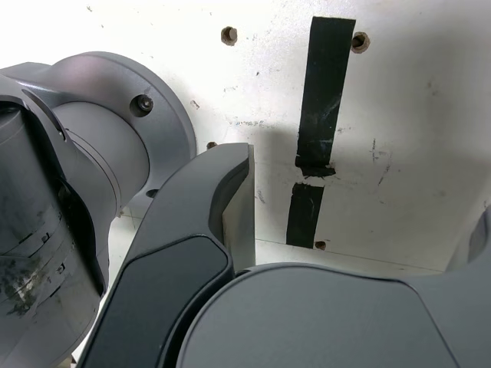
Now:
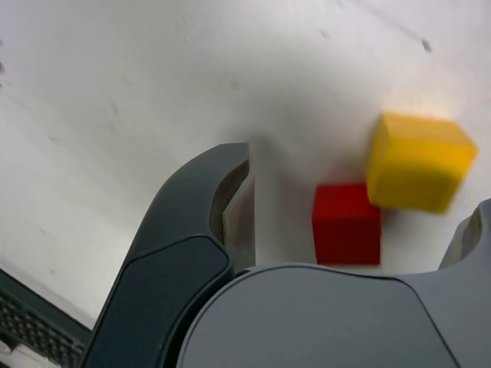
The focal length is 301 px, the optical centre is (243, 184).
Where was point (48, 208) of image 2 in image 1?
out of view
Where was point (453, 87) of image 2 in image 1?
out of view
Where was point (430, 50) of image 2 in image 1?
out of view
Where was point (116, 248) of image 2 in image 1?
out of view
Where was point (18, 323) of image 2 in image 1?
out of view
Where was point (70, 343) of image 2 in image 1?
out of view
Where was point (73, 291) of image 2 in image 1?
out of view
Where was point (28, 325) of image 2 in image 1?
out of view
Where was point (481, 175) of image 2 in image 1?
out of view
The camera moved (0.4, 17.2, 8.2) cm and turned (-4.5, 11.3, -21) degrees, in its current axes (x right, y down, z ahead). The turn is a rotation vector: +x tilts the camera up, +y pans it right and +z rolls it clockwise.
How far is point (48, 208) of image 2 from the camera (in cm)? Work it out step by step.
Same point in image 1: out of view, so can't triangulate
Estimated depth ≈ 29.5 cm
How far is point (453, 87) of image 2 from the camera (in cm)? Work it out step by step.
Same point in image 1: out of view, so can't triangulate
Estimated depth ≈ 15.6 cm
